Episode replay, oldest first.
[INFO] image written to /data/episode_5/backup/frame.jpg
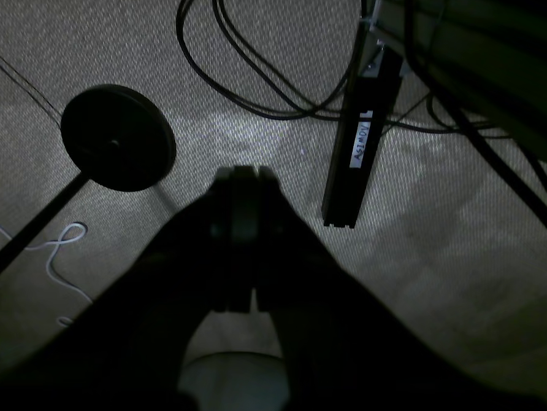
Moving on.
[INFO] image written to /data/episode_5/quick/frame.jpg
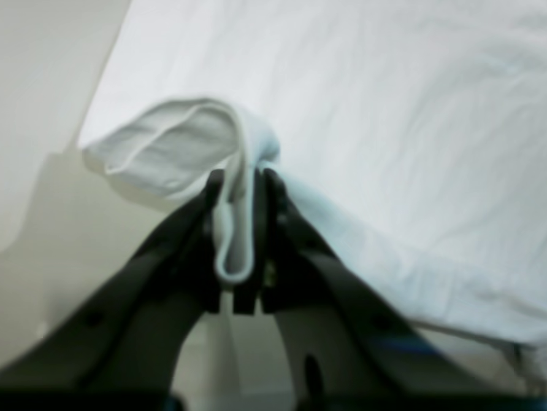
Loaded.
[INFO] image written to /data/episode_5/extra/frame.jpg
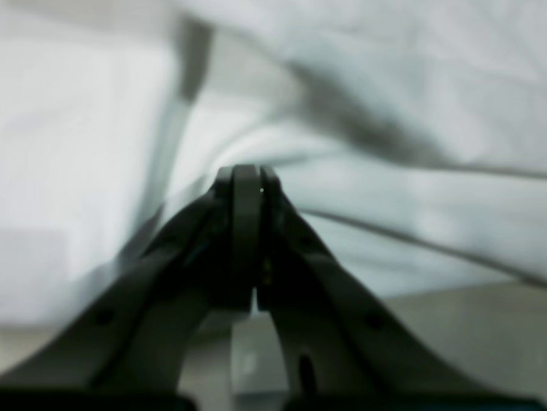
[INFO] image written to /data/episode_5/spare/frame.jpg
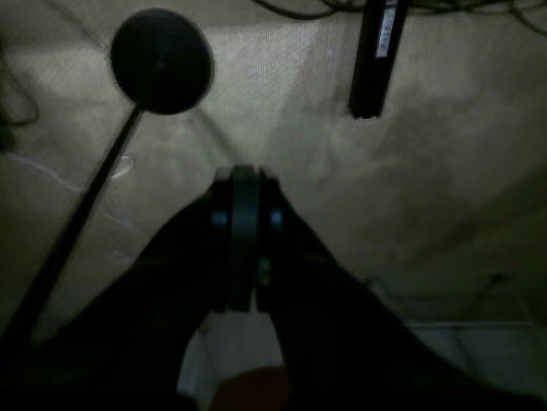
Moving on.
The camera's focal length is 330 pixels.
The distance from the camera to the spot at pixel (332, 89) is thirty-three centimetres.
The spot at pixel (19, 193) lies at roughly thirty-eight centimetres from the camera.
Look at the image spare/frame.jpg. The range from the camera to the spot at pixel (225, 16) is twenty-eight centimetres.
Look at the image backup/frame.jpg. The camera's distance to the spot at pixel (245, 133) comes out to forty-two centimetres.
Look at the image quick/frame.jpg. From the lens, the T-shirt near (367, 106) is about twenty-four centimetres away.
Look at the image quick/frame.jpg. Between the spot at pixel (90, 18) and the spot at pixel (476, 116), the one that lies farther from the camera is the spot at pixel (476, 116).
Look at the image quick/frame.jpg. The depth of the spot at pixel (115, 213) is seventeen centimetres.
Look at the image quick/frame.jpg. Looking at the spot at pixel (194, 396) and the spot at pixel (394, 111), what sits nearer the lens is the spot at pixel (194, 396).
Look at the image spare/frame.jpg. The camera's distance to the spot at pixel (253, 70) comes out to thirty-two centimetres.
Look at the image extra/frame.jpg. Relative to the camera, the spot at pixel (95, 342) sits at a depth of five centimetres.
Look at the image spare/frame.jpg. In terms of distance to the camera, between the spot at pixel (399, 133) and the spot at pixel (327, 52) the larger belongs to the spot at pixel (399, 133).
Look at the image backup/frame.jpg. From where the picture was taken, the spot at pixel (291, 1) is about thirty-three centimetres away.
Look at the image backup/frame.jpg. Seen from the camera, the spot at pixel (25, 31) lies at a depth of thirty-six centimetres.
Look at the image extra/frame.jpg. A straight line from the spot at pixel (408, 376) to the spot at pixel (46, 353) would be six centimetres long.
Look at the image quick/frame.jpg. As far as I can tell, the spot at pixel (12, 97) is fourteen centimetres from the camera.
